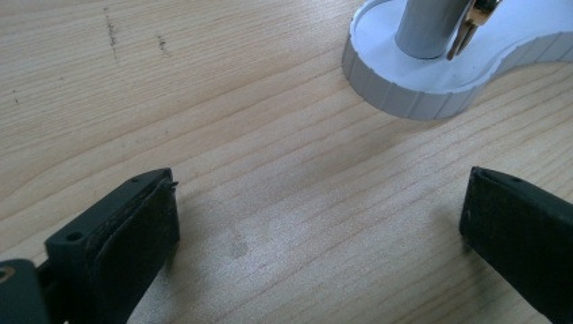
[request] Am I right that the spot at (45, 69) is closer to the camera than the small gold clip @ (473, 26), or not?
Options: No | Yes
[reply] No
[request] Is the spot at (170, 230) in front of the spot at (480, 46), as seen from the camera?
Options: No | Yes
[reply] Yes
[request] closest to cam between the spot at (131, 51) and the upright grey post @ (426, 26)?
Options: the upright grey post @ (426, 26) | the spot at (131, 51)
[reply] the upright grey post @ (426, 26)
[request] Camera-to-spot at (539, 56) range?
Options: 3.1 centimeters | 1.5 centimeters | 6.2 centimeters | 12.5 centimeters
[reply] 12.5 centimeters
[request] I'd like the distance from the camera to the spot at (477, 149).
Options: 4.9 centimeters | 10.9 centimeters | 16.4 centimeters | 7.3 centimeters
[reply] 10.9 centimeters
